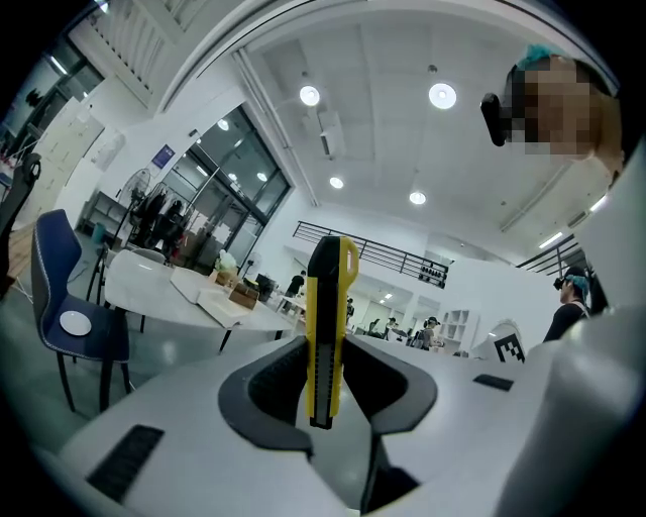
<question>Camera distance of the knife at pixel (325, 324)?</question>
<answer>approximately 0.11 metres</answer>
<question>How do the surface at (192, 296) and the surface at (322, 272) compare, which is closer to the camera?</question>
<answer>the surface at (322, 272)</answer>
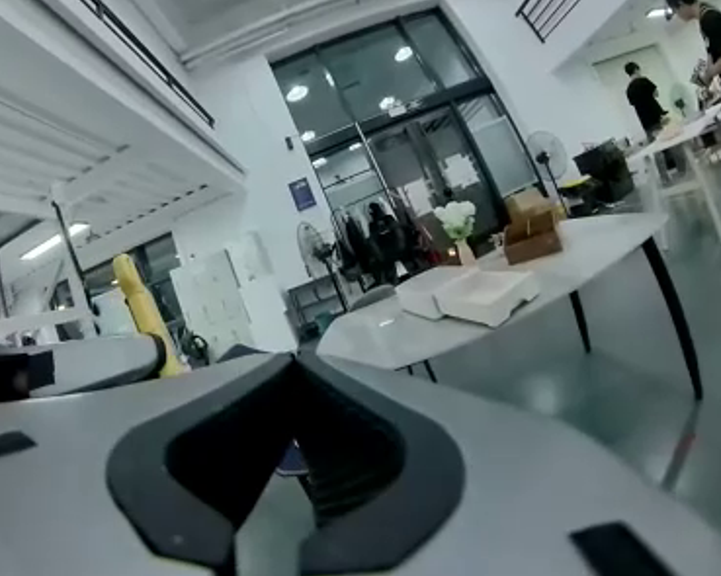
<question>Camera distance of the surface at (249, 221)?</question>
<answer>approximately 3.99 metres</answer>
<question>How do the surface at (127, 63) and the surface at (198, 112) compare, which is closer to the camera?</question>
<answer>the surface at (127, 63)</answer>
